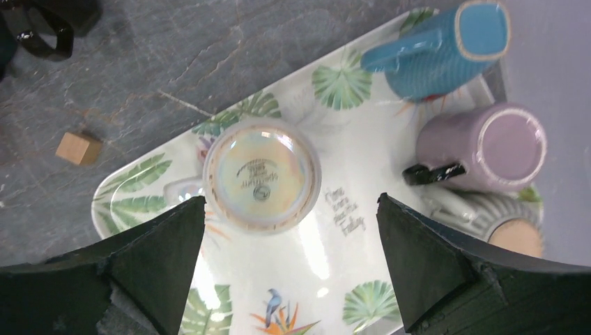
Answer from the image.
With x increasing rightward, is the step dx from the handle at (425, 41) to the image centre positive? no
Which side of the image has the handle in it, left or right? right
